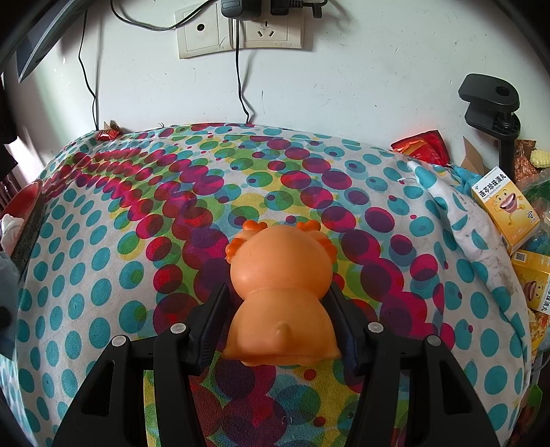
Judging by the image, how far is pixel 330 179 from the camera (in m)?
0.194

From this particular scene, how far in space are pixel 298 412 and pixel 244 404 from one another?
2.9cm

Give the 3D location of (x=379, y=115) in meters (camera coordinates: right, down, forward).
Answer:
(0.133, -0.149, 0.214)

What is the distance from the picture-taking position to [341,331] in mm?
78

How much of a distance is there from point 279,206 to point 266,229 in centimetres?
7.4

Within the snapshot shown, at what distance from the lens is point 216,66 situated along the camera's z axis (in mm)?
209

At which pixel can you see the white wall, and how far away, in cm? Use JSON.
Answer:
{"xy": [343, 75], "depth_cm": 18.9}

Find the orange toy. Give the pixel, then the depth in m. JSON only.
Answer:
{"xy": [280, 275], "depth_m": 0.087}

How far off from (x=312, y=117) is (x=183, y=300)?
254 millimetres

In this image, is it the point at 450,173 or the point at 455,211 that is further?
the point at 450,173

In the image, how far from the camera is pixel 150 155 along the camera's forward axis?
0.238 m

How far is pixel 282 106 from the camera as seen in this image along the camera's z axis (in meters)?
0.243

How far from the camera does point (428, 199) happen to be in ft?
0.552

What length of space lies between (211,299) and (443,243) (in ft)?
0.604

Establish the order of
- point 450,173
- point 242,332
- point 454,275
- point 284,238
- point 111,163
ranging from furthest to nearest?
1. point 111,163
2. point 450,173
3. point 454,275
4. point 284,238
5. point 242,332

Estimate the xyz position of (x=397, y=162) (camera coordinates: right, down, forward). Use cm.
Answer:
(15.2, -8.7, 21.9)

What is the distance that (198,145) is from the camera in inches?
9.55

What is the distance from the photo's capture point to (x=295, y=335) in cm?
6.8

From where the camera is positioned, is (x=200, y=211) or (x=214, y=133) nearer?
(x=200, y=211)
